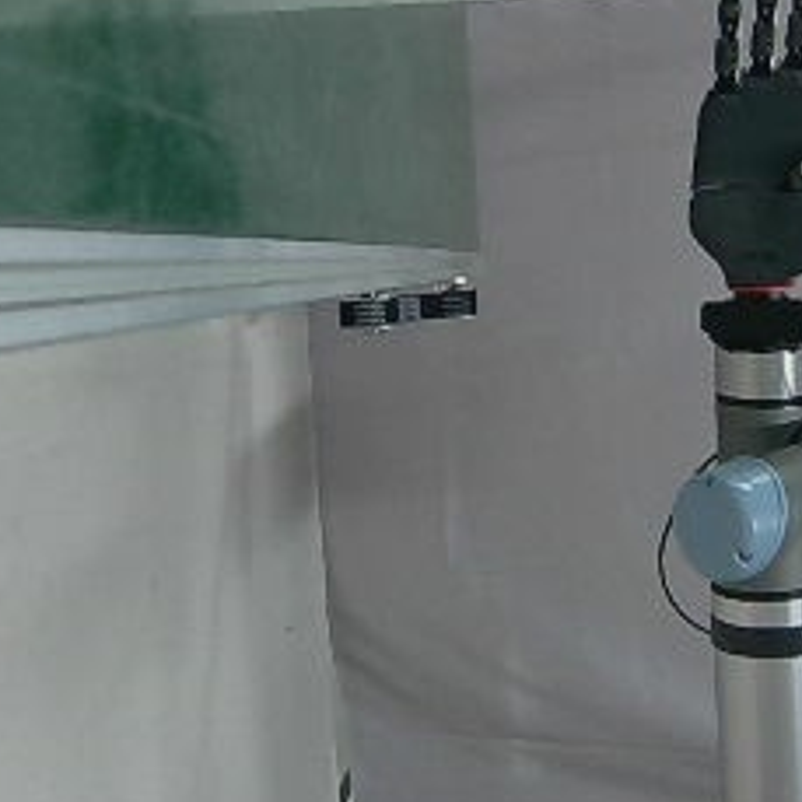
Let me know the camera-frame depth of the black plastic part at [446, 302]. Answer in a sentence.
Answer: The black plastic part at [446, 302] sits 1.317 meters from the camera.
